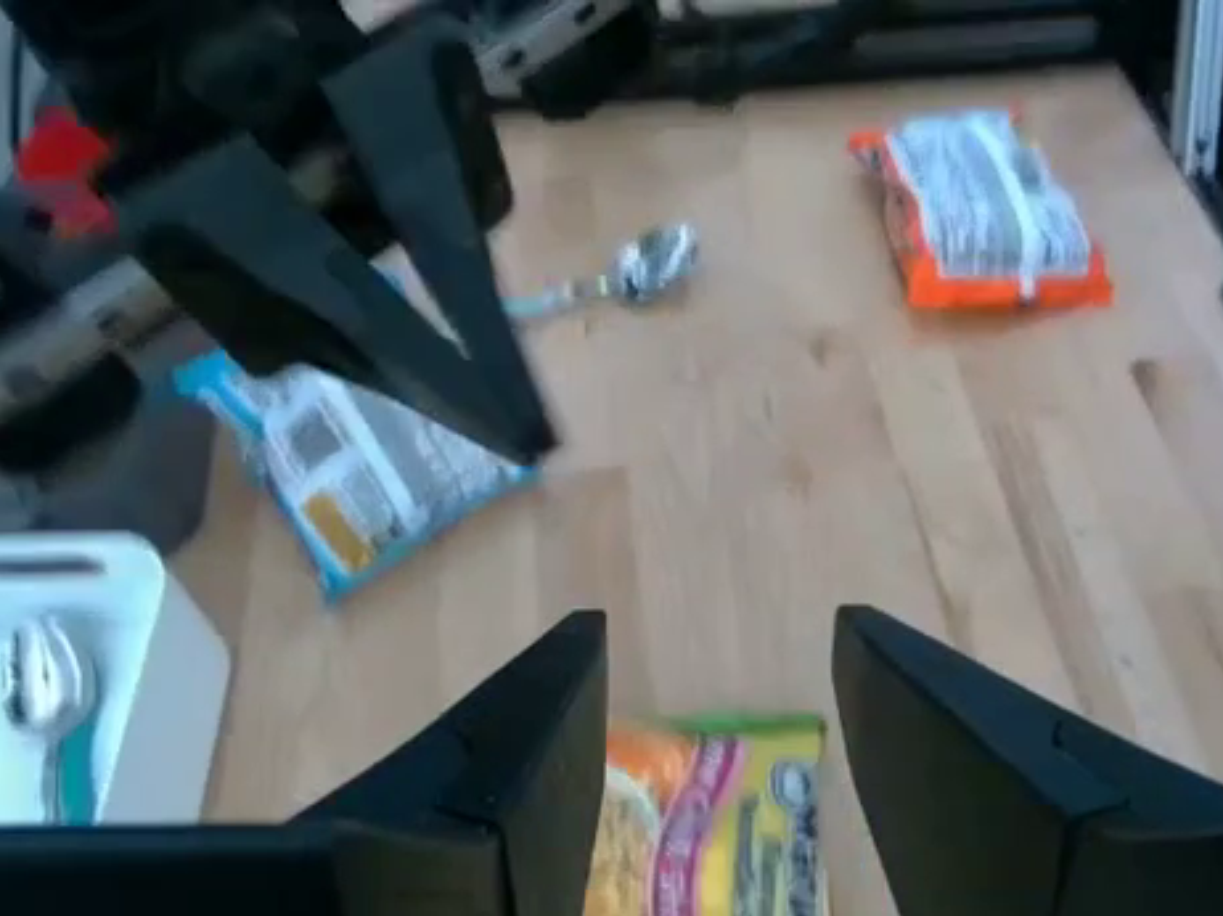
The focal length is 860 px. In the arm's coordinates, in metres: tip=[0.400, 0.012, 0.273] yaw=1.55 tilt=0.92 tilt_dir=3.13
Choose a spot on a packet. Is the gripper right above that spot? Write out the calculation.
Packet: at (708, 822)
Spot straight below the gripper: (676, 894)
Gap right in the image: about 0.012 m
Gap up in the image: about 0.024 m
Image right, in the arm's axes = (cos(yaw), sin(yaw)) = (cos(1.55), sin(1.55)) = (0.021, 1.000)
Image up, in the arm's axes = (-sin(yaw), cos(yaw)) = (-1.000, 0.021)
Move = gap right * image right + gap up * image up = 0.012 * (0.021, 1.000) + 0.024 * (-1.000, 0.021) = (-0.024, 0.013) m
Goal = tip + move = (0.400, 0.012) + (-0.024, 0.013) = (0.376, 0.025) m
Length of the move = sqrt((-0.024)^2 + 0.013^2) = 0.027 m
Lined up (within 0.02 m)? 0.027 >= 0.02, so no
